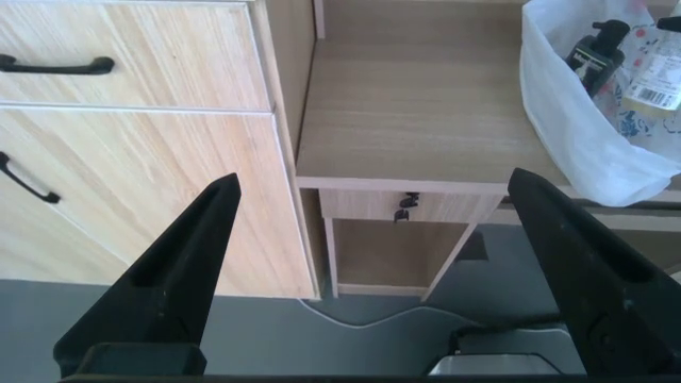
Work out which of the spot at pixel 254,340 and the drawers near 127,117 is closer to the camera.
The drawers near 127,117
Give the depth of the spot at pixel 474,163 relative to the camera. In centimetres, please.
50.6 centimetres
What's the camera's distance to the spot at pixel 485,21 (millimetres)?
697 millimetres
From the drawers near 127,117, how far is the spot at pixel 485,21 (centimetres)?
66.4 centimetres
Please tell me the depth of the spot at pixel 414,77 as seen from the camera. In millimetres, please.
606 millimetres
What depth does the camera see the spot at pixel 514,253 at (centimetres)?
119.7 centimetres
